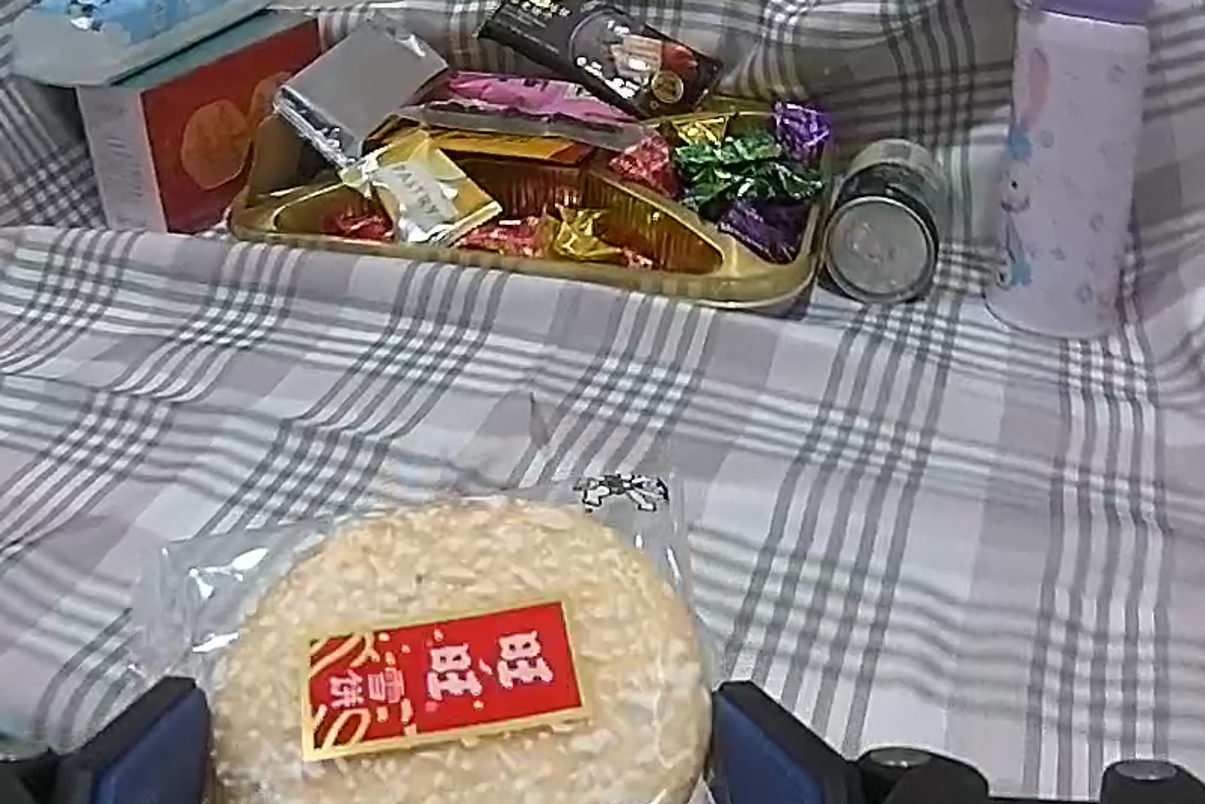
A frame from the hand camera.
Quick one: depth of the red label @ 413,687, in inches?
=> 5.4
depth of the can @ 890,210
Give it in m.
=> 0.499
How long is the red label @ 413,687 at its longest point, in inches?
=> 1.3
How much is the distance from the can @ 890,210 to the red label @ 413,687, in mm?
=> 437
